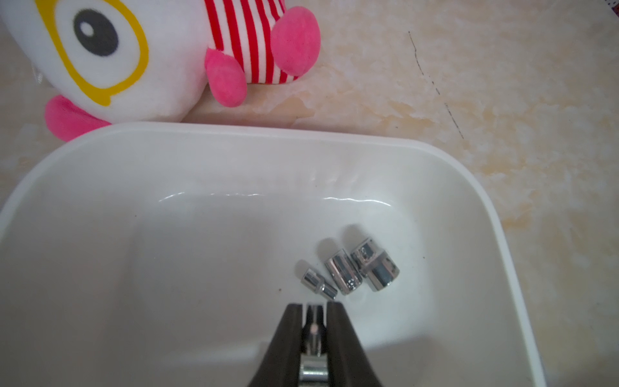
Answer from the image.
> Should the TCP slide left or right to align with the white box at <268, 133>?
Left
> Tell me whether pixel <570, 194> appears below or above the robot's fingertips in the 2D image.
Above
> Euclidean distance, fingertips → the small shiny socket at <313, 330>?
~1.7 centimetres
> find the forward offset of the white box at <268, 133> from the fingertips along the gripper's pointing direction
~6.4 centimetres
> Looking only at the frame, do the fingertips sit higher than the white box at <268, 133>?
No
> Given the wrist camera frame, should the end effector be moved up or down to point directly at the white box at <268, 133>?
Up
